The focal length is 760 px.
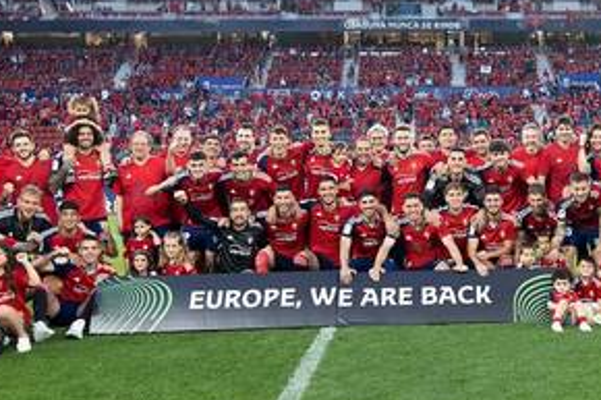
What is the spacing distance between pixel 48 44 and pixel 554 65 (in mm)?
25009

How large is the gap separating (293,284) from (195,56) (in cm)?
3066

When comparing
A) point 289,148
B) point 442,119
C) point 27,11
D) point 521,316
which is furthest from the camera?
point 27,11

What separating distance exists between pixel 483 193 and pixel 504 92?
25929mm

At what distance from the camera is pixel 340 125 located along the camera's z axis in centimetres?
3111

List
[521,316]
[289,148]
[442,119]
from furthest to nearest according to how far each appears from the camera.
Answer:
1. [442,119]
2. [289,148]
3. [521,316]

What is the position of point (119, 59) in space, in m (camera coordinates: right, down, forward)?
(-8.48, -6.85, 37.82)

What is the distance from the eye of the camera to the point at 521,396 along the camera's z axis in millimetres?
5568

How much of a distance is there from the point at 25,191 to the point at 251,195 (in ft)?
7.59

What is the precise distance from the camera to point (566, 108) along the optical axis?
30326 mm

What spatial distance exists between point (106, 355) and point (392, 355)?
8.48ft

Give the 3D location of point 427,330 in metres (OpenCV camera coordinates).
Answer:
(1.29, 1.29, 7.68)

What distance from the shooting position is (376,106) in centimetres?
3214

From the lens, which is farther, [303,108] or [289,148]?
[303,108]

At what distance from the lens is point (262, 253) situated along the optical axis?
8654 mm

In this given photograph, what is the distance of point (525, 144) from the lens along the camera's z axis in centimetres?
893

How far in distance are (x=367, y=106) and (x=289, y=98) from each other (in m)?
3.64

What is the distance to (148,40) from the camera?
39.0m

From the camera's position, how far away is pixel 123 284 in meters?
8.31

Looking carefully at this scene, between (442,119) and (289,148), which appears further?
(442,119)

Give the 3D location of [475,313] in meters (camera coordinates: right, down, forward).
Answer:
(1.81, 1.17, 7.80)

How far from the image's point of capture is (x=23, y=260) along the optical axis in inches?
315
